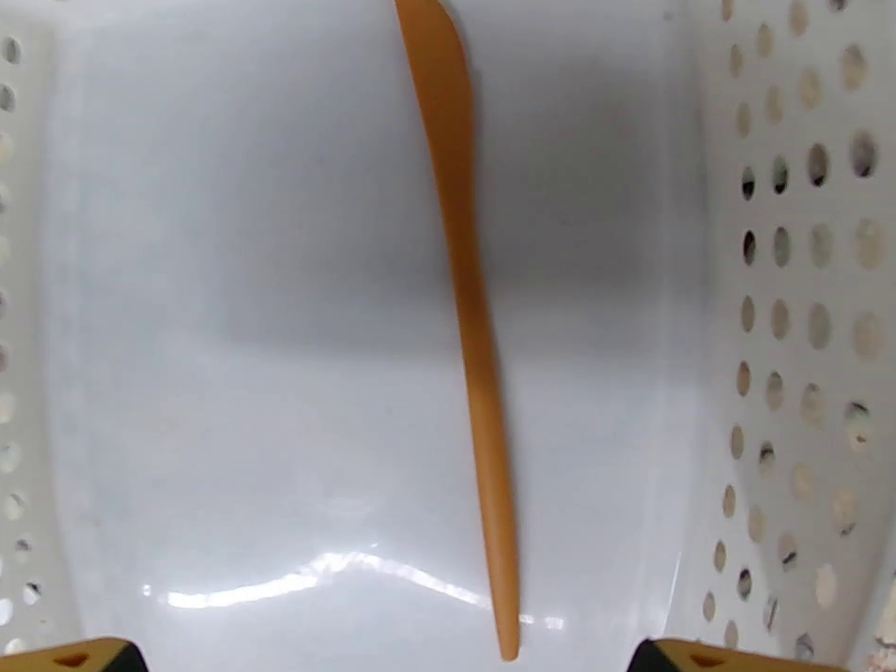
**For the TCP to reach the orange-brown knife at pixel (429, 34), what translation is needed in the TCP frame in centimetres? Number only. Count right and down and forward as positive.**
0.7, -8.2, 10.7

